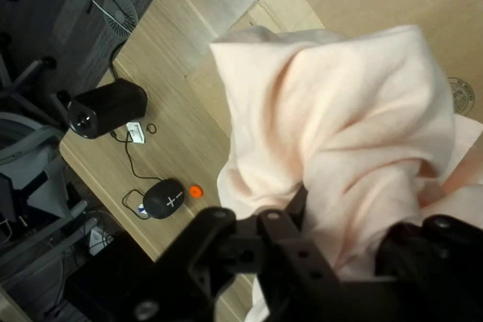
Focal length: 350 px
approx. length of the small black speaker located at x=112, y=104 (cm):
20.4
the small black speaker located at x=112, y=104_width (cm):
11.2
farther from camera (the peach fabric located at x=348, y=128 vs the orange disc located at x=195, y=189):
orange disc
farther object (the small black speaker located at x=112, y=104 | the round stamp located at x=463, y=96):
small black speaker
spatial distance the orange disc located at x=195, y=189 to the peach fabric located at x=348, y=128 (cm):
91.0
